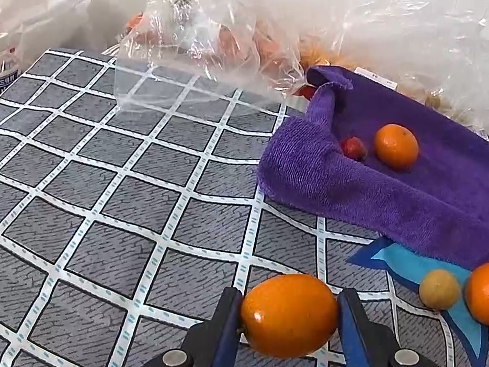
If the oval orange at (290, 313) were picked up and set down at the purple towel at (423, 207), it would have traveled across the image to the right.
Shifting the small red fruit at (353, 147) onto where the oval orange at (290, 313) is means going, along the camera's axes, 4.8 cm left, 8.3 cm down and 13.2 cm back.
Sliding the purple towel at (423, 207) over to the oval orange at (290, 313) would move it in the image in this vertical direction: down.
The depth of the purple towel at (423, 207) relative to the oval orange at (290, 313), from the camera's perspective: farther.
